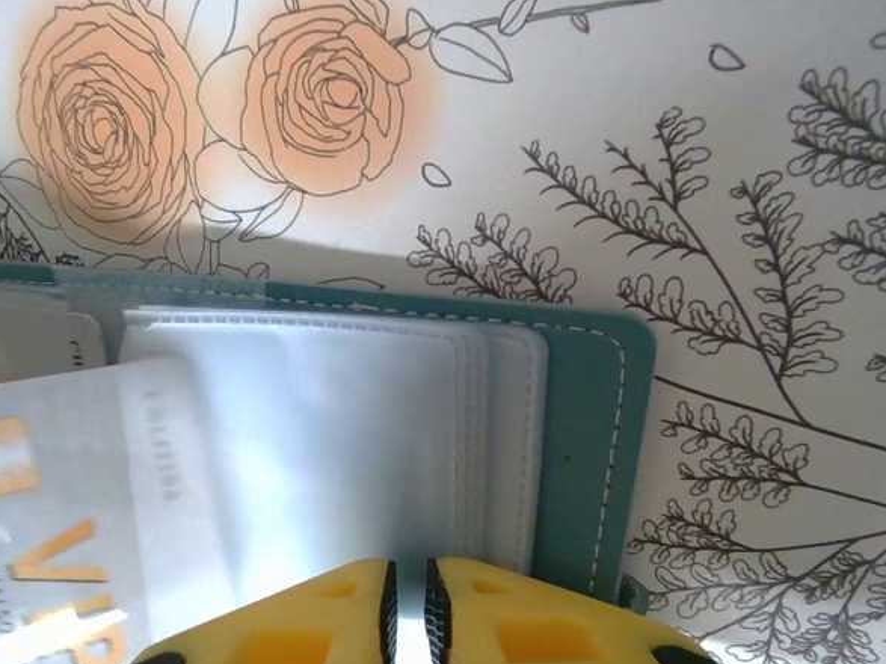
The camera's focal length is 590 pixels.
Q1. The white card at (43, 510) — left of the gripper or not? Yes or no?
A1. Yes.

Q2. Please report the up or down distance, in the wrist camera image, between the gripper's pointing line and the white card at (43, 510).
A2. 1.3 centimeters up.

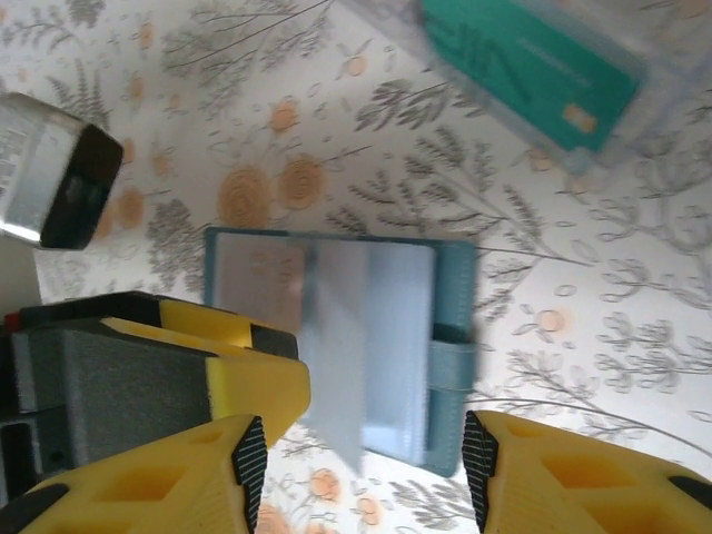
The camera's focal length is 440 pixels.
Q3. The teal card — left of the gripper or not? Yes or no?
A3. No.

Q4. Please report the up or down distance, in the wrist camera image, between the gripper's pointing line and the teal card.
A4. 6.9 centimeters up.

